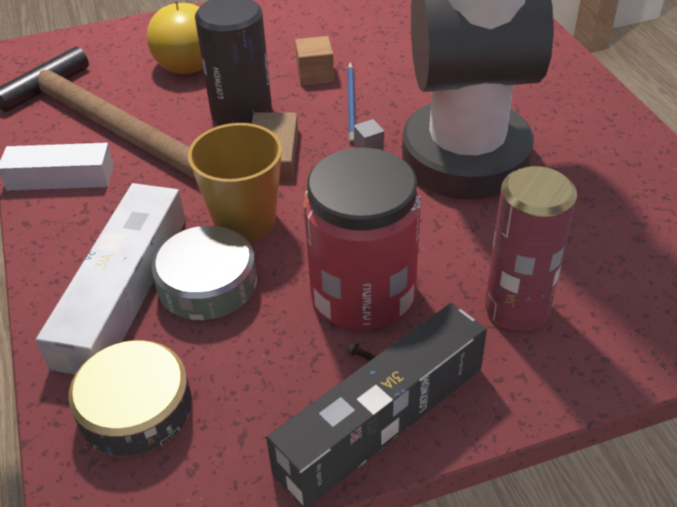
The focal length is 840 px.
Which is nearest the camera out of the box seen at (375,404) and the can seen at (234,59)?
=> the box
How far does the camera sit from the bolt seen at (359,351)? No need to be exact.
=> around 26in
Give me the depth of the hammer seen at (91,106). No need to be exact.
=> around 35in
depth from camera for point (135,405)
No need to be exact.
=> around 23in
